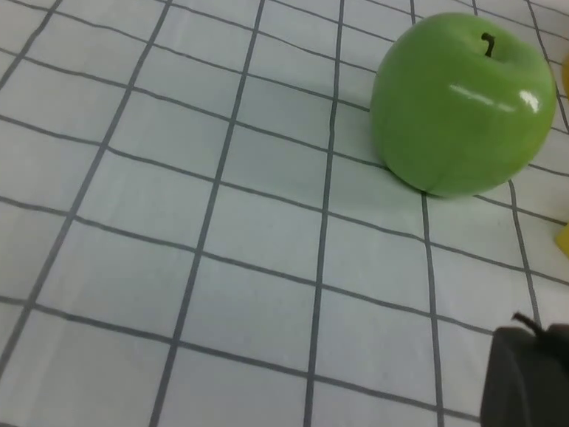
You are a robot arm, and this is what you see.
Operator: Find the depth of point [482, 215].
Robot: 31.4 cm
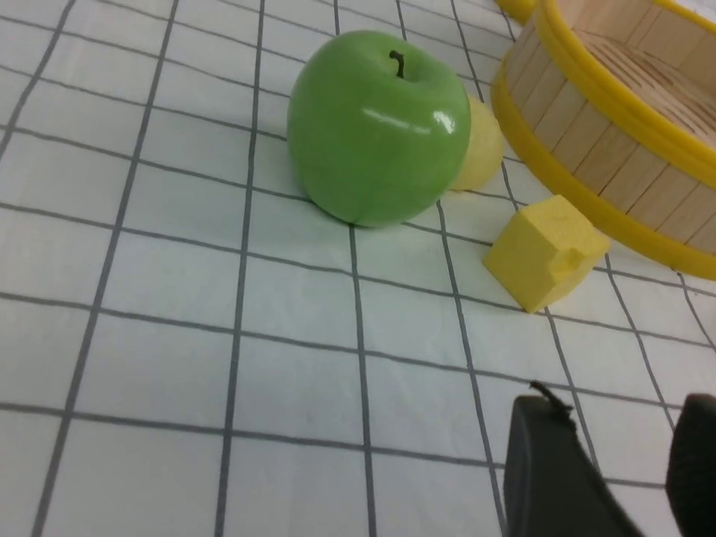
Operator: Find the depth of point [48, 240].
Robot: 24.0 cm
